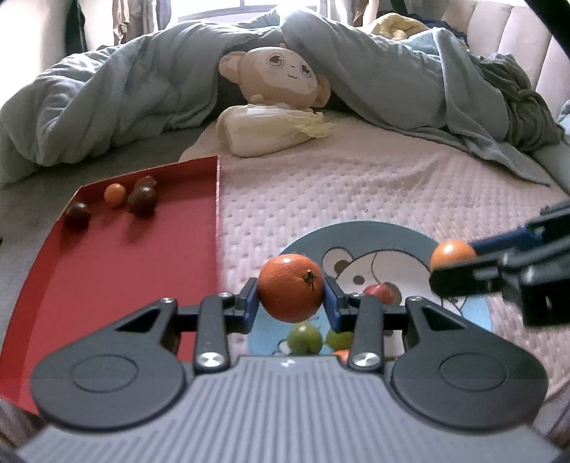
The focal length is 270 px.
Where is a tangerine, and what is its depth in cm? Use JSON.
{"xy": [290, 285], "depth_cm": 13.2}
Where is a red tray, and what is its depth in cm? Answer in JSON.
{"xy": [143, 256], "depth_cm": 25.2}
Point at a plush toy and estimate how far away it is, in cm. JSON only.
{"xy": [281, 77], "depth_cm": 44.9}
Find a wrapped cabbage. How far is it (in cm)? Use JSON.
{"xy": [271, 132], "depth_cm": 39.7}
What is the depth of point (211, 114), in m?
0.546
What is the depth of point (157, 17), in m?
1.512
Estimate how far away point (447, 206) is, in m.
0.323
